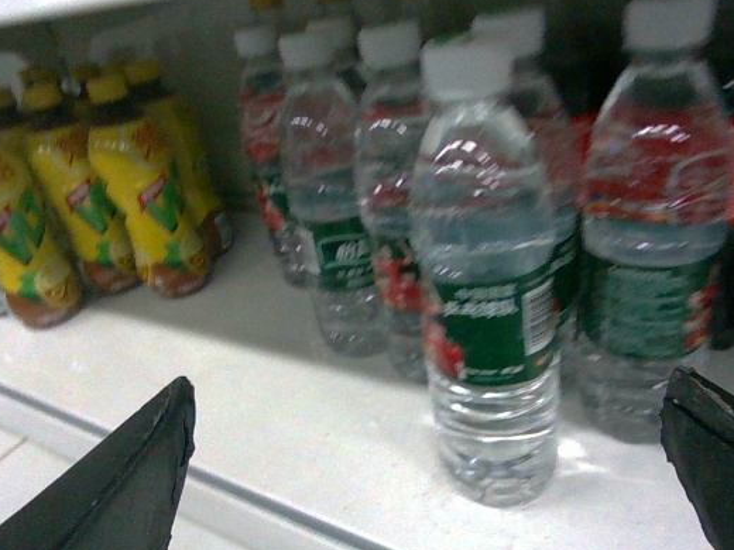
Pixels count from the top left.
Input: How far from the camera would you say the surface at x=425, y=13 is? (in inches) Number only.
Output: 11.4
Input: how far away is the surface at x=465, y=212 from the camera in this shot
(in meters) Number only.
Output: 0.218
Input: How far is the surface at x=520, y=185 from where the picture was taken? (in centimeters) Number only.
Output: 21.4
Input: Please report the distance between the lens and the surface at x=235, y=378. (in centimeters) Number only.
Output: 42.5
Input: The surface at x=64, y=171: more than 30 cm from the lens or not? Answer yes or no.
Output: yes
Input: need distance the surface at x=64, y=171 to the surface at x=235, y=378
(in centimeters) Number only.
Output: 24.7
